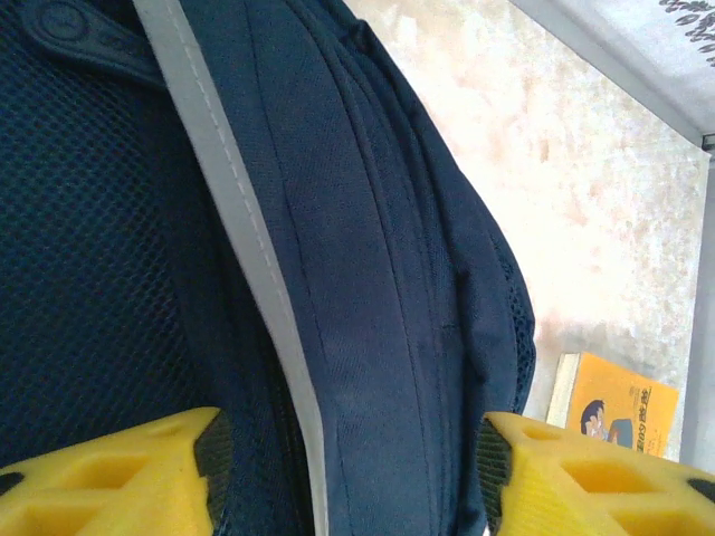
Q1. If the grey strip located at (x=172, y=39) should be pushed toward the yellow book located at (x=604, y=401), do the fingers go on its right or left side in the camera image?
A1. left

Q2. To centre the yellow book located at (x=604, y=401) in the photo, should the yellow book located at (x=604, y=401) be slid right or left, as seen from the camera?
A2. left

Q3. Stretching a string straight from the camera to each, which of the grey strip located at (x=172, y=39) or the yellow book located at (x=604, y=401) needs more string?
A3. the yellow book

